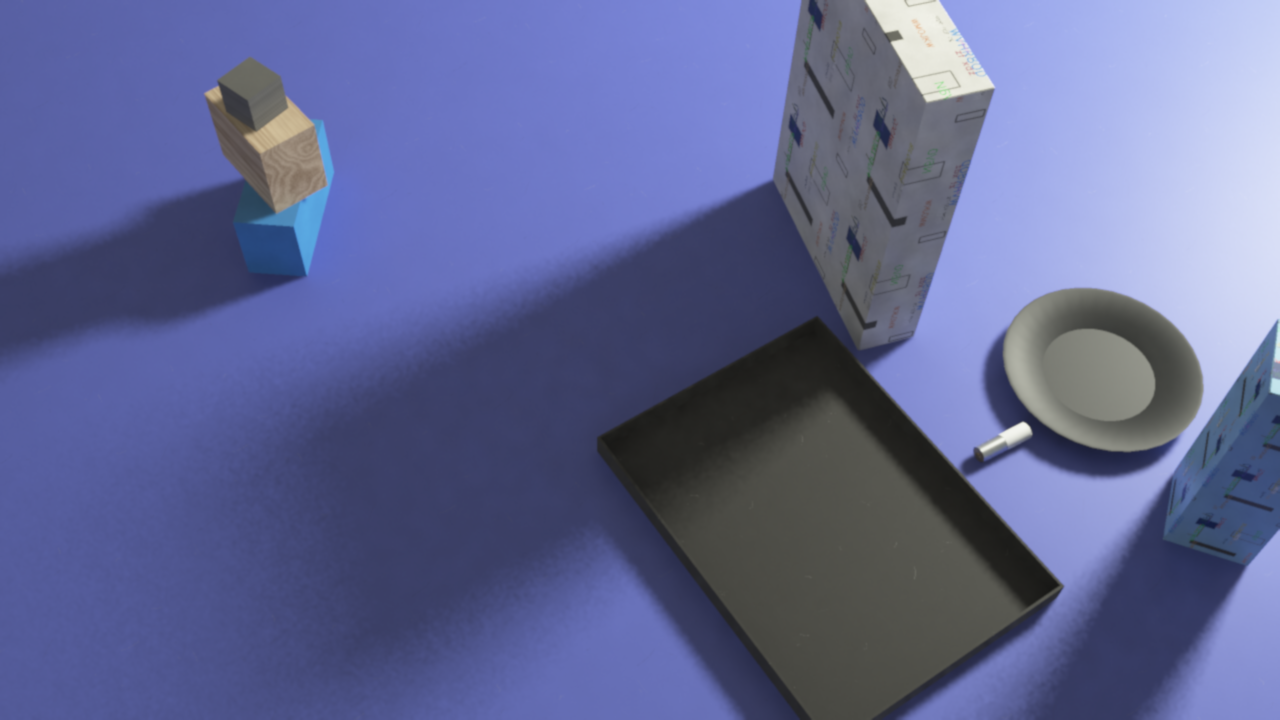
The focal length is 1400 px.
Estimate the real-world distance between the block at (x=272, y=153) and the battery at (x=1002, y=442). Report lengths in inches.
25.2 inches
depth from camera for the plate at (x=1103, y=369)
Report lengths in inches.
47.3 inches
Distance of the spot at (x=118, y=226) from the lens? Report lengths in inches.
49.7 inches
